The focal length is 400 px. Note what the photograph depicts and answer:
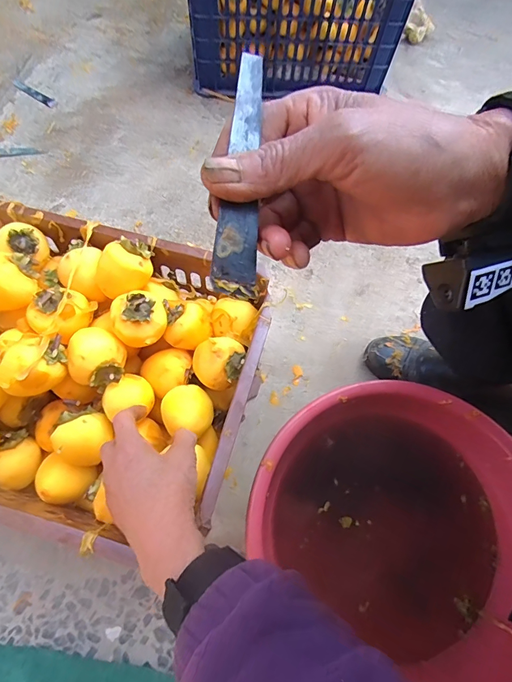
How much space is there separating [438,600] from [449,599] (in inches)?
0.57

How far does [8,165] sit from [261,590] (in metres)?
0.963

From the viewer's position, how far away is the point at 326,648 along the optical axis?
0.212 metres

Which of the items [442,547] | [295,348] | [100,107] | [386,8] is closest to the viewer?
[442,547]

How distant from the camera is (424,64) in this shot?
3.931ft

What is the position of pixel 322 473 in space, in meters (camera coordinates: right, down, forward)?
(0.088, 0.175, 0.525)

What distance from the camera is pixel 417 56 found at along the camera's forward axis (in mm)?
1208

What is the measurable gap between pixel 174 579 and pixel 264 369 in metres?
0.420

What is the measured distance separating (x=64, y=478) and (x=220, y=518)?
0.216 meters

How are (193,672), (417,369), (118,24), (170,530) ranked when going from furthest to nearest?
(118,24) > (417,369) > (170,530) > (193,672)

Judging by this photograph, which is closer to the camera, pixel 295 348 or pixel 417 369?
pixel 417 369

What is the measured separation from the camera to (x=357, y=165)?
16.7 centimetres

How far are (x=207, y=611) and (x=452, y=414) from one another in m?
0.394

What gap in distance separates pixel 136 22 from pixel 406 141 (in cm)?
136.9

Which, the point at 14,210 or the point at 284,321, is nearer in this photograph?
the point at 14,210

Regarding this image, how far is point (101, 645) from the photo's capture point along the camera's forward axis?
0.503m

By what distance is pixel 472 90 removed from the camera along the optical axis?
1.161 meters

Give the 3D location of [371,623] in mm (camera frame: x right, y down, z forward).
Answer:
(139, 339, 478)

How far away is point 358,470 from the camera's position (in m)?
0.527

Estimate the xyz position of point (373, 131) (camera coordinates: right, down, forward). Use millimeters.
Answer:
(49, -87, 165)

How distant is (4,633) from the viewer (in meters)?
0.507

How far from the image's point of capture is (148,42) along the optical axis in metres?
1.125

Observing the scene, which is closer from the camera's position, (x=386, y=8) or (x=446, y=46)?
(x=386, y=8)
